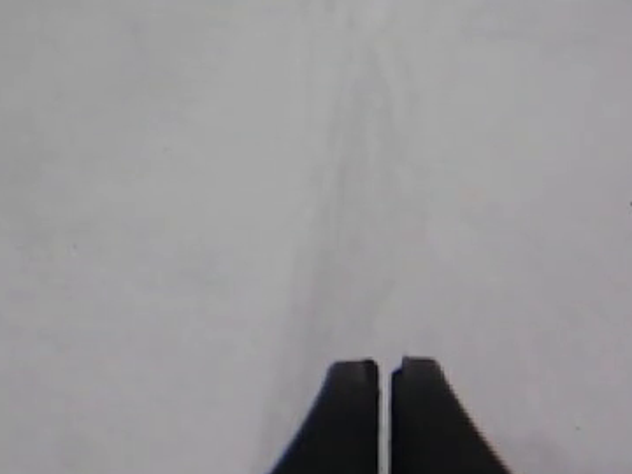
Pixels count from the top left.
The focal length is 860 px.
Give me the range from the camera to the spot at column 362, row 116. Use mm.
In this image, the depth of the spot at column 362, row 116 is roughly 287 millimeters.
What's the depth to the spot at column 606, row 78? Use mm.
The spot at column 606, row 78 appears at a camera distance of 303 millimeters.
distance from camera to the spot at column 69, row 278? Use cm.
The range from the camera to the spot at column 69, row 278 is 24.6 centimeters.
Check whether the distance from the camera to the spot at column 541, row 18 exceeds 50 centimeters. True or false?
false
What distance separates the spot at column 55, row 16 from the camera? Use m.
The estimated depth of the spot at column 55, row 16 from the camera is 0.314 meters.
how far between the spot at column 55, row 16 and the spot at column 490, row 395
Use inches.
In the real scene, the spot at column 55, row 16 and the spot at column 490, row 395 are separated by 8.0 inches, point to point.
